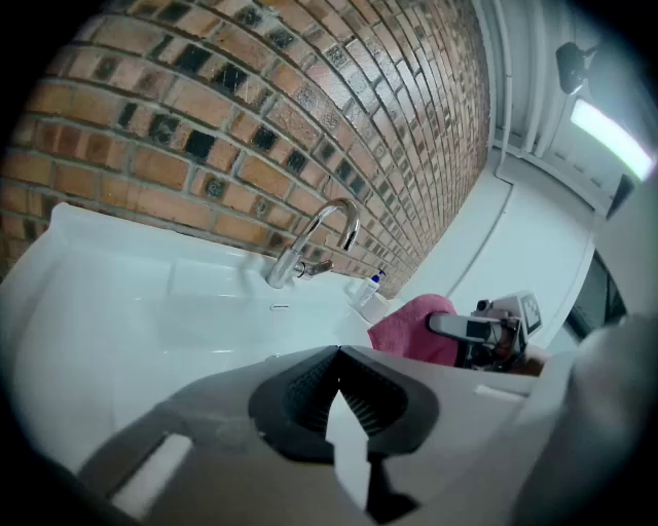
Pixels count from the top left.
Which is nearer in depth, the faucet at x=281, y=269 or the cloth at x=411, y=327?
Answer: The cloth.
Which is nearer in depth, the spot at x=392, y=167 or the spot at x=325, y=174?
Answer: The spot at x=325, y=174.
Which is nearer in depth, the spot at x=387, y=270 or the spot at x=295, y=219?
Answer: The spot at x=295, y=219.
